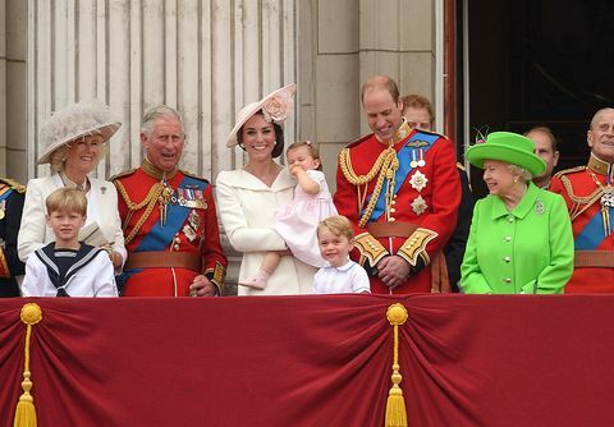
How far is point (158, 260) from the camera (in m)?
20.141
